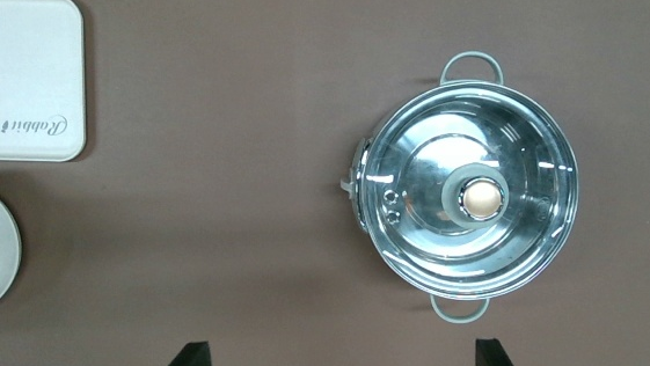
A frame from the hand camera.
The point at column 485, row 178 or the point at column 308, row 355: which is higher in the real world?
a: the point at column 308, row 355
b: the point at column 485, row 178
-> b: the point at column 485, row 178
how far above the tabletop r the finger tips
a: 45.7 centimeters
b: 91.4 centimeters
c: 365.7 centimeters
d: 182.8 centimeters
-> a: 45.7 centimeters
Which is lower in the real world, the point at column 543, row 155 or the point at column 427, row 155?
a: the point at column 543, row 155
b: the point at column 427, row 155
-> b: the point at column 427, row 155
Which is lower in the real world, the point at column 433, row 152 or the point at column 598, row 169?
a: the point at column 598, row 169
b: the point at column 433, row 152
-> a: the point at column 598, row 169
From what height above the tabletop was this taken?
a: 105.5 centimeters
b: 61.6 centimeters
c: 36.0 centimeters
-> b: 61.6 centimeters
